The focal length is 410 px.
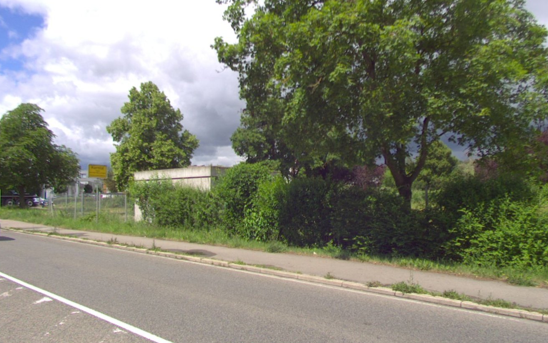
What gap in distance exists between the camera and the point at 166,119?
38222mm

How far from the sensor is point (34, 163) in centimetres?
3947

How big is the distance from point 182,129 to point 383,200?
32417 mm

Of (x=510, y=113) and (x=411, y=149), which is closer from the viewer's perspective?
(x=510, y=113)

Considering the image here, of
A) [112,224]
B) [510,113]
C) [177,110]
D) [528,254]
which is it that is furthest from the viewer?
[177,110]

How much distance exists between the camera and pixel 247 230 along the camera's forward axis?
1441 centimetres

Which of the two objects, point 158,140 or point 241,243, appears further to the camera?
point 158,140

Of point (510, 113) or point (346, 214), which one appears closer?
point (510, 113)

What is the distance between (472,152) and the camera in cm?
1154

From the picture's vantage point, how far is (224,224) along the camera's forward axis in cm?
1544

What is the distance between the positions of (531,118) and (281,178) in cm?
729

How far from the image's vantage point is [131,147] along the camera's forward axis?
35790mm

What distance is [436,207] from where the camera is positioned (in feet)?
32.7

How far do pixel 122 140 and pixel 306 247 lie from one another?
3055 centimetres

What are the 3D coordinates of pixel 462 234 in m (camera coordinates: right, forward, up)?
(4.37, 9.62, -1.43)

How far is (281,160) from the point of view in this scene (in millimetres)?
38299

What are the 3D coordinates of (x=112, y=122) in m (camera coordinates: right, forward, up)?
(-14.88, 38.25, 4.41)

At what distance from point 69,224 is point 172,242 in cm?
1005

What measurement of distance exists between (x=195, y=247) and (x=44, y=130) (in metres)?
35.3

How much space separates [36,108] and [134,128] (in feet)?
44.7

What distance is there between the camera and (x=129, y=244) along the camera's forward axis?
13467 millimetres

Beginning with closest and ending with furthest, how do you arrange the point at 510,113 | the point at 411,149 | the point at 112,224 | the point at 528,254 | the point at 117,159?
1. the point at 528,254
2. the point at 510,113
3. the point at 411,149
4. the point at 112,224
5. the point at 117,159

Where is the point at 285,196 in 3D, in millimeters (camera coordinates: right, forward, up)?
(374, 13355, -782)
